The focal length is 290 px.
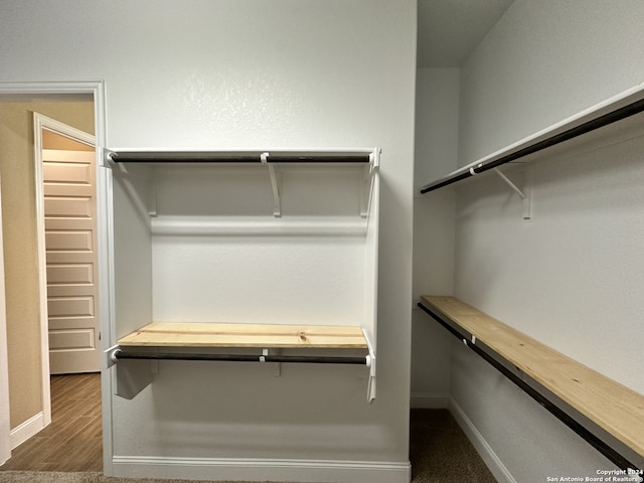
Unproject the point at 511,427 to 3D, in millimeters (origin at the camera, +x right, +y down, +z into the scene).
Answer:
(995, 974, 1545)

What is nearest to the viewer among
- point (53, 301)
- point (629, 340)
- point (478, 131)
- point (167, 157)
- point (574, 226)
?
point (629, 340)

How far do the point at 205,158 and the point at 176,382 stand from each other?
1.24 meters

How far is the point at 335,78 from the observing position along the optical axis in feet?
5.14

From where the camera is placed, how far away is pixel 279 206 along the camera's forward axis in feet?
5.24

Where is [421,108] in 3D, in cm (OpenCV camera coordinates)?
(76, -103, 227)

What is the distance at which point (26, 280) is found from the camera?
204 cm

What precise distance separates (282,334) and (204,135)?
44.9 inches

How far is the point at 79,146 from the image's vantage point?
3.06 meters

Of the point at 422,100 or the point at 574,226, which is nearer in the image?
the point at 574,226

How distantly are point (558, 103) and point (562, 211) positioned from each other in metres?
0.49

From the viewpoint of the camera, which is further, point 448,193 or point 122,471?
point 448,193

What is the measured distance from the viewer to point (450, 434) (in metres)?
2.02

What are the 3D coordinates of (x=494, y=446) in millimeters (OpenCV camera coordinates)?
(989, 1174, 1688)

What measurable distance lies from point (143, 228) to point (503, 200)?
6.49 ft

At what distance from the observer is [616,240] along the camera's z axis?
3.30ft

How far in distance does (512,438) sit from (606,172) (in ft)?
4.46

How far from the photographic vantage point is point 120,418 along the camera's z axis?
1.64m

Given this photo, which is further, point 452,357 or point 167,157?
point 452,357

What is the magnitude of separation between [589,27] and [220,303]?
80.9 inches

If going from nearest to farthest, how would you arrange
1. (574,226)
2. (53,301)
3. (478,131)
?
(574,226)
(478,131)
(53,301)

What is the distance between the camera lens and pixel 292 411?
64.7 inches

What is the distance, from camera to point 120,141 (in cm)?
160
